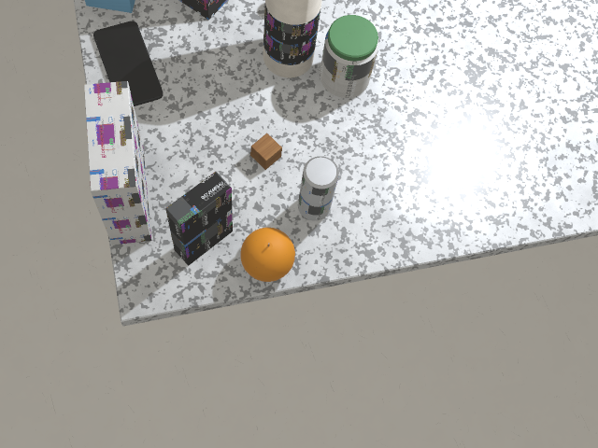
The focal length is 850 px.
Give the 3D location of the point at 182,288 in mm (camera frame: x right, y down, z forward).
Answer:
(-178, 99, 1304)

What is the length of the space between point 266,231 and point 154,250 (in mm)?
185

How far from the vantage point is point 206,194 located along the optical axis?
1.180 metres

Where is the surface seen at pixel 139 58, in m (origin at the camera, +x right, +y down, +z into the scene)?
(-0.268, -0.280, 1.440)

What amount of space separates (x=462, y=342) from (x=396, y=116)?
78.5cm

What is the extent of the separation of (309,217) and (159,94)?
330 mm

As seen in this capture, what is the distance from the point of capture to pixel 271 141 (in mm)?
1367

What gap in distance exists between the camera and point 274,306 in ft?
6.666

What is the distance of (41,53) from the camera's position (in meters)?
2.246

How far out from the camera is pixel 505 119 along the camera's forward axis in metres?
1.453

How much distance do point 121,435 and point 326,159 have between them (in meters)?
0.964

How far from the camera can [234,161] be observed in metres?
1.390

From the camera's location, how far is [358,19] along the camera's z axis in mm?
1356

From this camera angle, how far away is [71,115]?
7.168 ft

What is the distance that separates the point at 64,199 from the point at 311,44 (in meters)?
0.955

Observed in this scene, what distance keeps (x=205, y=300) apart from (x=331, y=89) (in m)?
0.417

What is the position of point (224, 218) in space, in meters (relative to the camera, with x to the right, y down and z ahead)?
(-0.111, -0.008, 1.268)

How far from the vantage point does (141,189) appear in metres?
1.227
